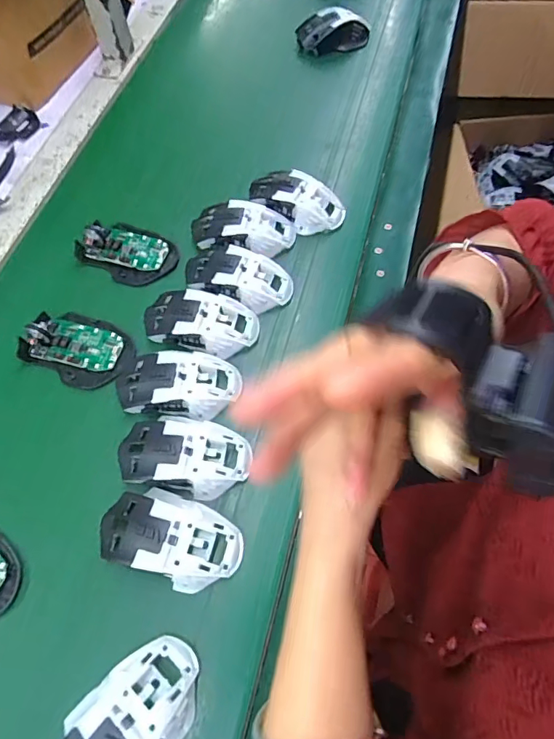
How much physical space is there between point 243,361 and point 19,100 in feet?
1.763

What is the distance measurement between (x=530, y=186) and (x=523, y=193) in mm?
28

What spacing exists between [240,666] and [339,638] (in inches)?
6.65

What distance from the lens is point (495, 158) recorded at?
1.100m

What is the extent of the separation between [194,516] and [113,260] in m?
0.305

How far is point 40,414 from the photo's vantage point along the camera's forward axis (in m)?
0.448

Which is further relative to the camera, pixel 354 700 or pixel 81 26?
pixel 81 26

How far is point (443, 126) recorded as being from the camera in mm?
1109

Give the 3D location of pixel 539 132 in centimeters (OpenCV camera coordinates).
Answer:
(65.6, -59.2, 114.7)

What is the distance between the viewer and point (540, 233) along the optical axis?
13.42 inches

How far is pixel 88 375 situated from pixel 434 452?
0.376 metres

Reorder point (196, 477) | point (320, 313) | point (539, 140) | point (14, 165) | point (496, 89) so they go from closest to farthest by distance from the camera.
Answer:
point (196, 477) → point (320, 313) → point (14, 165) → point (496, 89) → point (539, 140)

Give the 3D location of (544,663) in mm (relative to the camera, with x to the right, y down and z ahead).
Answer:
(125, 138, 215)

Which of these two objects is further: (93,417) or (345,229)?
(345,229)

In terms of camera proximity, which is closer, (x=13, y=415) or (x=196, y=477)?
(x=196, y=477)

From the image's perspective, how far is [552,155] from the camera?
1.058m

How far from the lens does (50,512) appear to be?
1.331ft

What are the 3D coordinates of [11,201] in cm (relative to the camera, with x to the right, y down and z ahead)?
(-33.2, -21.0, 57.6)

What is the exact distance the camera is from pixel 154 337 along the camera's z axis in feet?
1.527

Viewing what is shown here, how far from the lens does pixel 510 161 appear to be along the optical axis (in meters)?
1.067

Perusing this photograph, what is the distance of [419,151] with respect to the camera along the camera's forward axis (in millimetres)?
605

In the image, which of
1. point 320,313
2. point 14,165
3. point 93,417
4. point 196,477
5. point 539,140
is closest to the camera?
point 196,477

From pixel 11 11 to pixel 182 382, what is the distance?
1.760 ft
